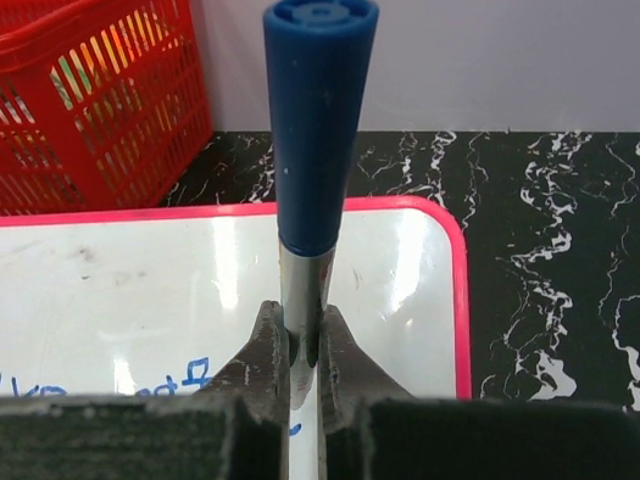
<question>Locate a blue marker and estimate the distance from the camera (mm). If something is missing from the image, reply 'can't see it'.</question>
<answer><316, 130>, 61 mm</answer>
